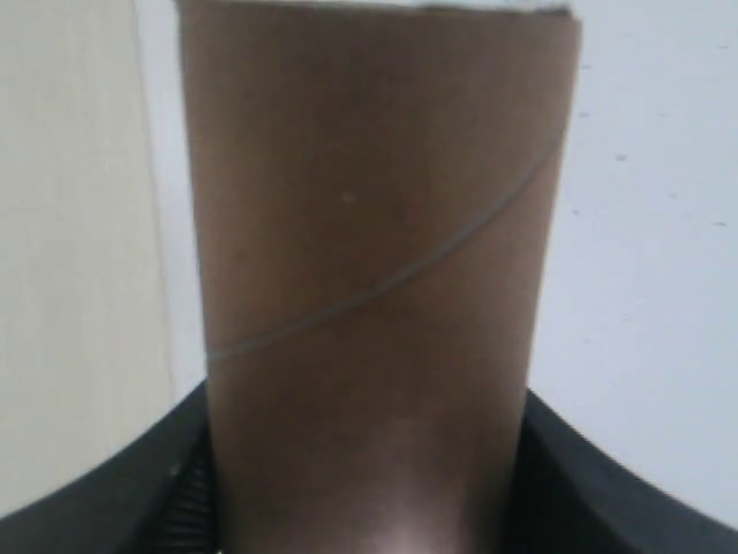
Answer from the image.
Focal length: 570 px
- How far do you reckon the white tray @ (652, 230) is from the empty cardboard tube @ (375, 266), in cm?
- Somewhere around 31.4 centimeters.
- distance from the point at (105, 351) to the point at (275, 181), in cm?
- I get 38.1 centimeters.
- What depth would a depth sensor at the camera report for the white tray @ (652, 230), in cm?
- Roughly 33.2 centimeters from the viewpoint.
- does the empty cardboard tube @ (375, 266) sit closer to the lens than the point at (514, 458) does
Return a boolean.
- True
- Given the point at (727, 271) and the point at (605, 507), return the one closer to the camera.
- The point at (605, 507) is in front.
